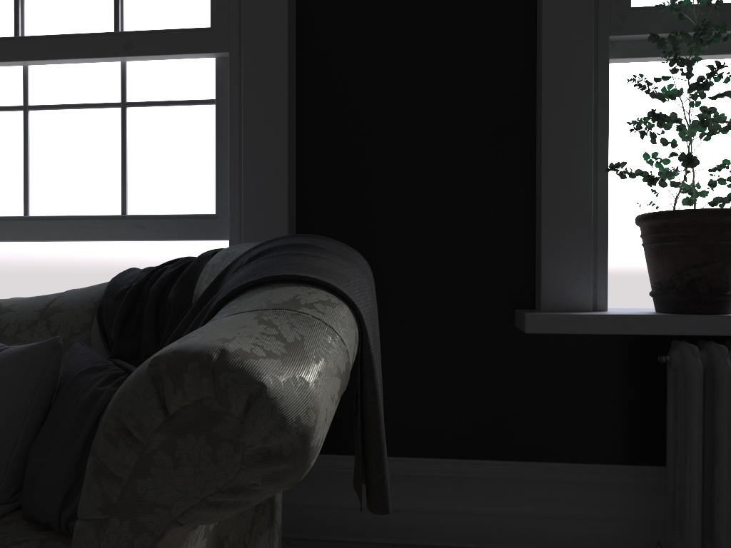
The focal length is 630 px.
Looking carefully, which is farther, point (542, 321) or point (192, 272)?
point (542, 321)

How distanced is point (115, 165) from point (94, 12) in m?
0.61

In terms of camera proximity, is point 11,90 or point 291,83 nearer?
point 291,83

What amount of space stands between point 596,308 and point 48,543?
1842mm

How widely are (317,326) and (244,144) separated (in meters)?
1.57

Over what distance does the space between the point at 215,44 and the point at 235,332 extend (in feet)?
6.15

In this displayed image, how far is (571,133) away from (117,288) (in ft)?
5.34

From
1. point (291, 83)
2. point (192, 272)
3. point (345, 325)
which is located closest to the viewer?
point (345, 325)

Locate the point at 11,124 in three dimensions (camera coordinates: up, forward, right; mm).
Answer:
(675, 2634, -1472)

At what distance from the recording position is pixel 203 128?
2.54 m

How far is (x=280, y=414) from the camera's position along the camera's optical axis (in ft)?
2.65

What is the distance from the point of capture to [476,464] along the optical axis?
2447 millimetres

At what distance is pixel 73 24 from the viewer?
8.33 ft

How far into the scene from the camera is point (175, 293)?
1.74 metres

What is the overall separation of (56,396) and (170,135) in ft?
4.22

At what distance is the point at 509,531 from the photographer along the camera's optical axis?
2.40m

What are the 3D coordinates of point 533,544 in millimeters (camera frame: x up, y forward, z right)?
(-975, 2390, 635)

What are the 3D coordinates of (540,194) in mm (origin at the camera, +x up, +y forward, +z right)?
(336, 2306, 636)

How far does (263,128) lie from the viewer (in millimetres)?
2395

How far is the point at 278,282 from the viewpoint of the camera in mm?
1173

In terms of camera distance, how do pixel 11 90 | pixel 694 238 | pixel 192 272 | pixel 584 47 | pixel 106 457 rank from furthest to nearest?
pixel 11 90 → pixel 584 47 → pixel 694 238 → pixel 192 272 → pixel 106 457

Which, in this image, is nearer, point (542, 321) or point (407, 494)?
point (542, 321)

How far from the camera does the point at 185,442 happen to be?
0.84m
